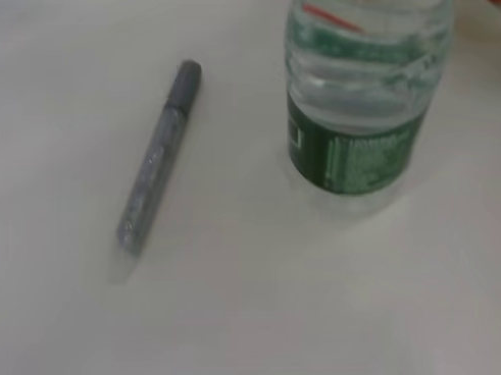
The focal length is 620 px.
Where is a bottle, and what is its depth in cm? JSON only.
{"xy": [365, 60], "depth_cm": 21.2}
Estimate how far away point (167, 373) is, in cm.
28.9
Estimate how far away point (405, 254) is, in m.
0.303
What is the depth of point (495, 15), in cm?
35.2
